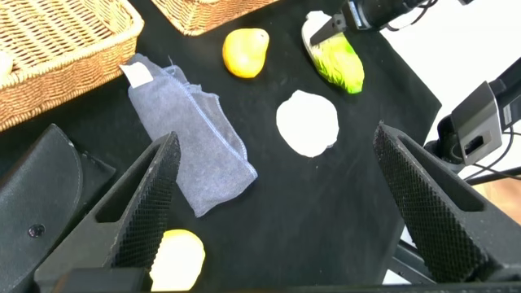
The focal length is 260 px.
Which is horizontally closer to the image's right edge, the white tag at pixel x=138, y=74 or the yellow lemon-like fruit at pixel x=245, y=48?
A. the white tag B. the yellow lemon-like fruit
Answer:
B.
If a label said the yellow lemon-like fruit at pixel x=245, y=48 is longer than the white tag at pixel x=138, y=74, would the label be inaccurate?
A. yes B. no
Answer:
B.
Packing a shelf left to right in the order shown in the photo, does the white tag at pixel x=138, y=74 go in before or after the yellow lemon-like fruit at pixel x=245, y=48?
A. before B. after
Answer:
A.
